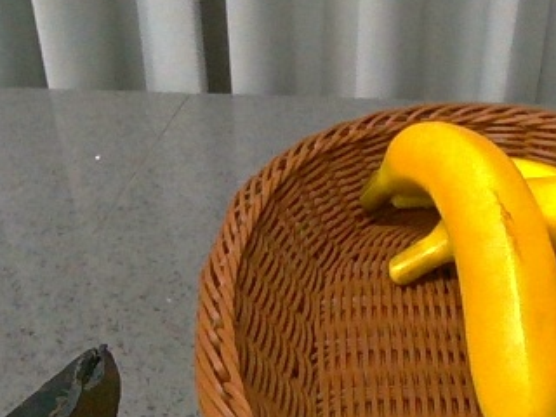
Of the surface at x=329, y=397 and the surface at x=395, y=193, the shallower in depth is the surface at x=329, y=397.
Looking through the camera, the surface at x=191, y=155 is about 527 mm away.
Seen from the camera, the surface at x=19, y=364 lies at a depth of 333 mm.
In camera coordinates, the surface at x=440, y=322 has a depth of 330 mm.
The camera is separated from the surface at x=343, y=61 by 641 mm.
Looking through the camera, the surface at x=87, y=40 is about 656 mm away.
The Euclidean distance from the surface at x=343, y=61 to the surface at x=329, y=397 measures 414 mm.
